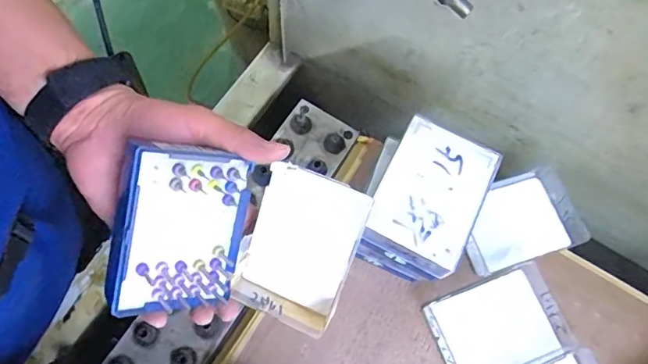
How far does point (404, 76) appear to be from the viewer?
20.94 inches

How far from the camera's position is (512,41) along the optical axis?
404 mm

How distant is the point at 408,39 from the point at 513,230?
21.9 cm

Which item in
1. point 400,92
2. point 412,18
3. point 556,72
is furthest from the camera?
point 400,92

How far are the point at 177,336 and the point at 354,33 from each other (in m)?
0.353

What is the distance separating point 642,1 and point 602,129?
0.142 meters

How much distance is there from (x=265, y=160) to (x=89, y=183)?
0.118 metres

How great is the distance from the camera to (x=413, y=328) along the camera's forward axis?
42.5 centimetres

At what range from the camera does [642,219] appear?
0.504 metres

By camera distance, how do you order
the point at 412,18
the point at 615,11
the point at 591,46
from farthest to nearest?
the point at 412,18, the point at 591,46, the point at 615,11

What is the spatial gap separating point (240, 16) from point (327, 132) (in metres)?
0.753

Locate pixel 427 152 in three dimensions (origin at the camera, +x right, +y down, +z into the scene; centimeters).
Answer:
(8.2, -2.3, 37.0)

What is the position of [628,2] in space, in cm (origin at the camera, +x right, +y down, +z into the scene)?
(20.8, -12.2, 31.8)

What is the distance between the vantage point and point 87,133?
1.002 feet

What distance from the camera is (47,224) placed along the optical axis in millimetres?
378

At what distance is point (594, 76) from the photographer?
0.387m

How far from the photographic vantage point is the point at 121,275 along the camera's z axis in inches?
11.04

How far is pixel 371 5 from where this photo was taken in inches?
18.42

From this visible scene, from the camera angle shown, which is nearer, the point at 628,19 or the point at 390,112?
the point at 628,19

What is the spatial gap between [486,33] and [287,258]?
0.859ft

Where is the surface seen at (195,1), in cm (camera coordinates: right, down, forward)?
(-50.3, -70.5, 183.0)

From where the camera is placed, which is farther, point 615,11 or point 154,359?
point 154,359

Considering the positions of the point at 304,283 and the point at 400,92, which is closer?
the point at 304,283
